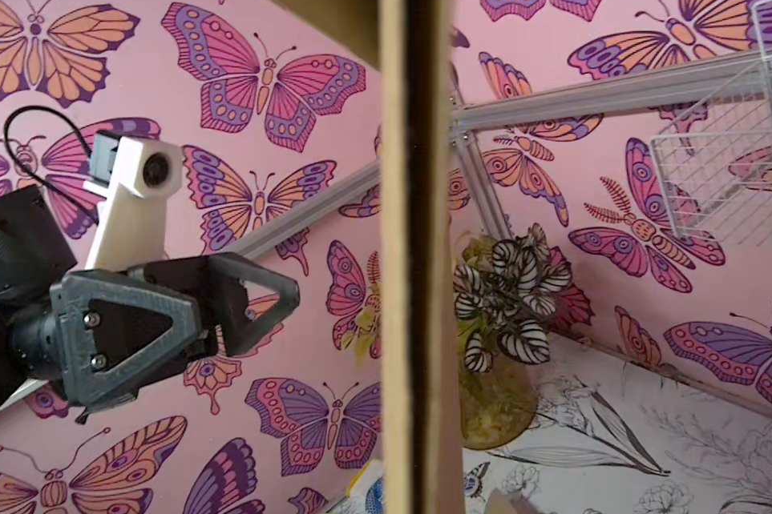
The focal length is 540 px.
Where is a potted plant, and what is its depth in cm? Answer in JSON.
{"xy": [513, 273], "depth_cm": 68.9}
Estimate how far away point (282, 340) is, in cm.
85.2
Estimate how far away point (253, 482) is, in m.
0.86
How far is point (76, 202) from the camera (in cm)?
71.3
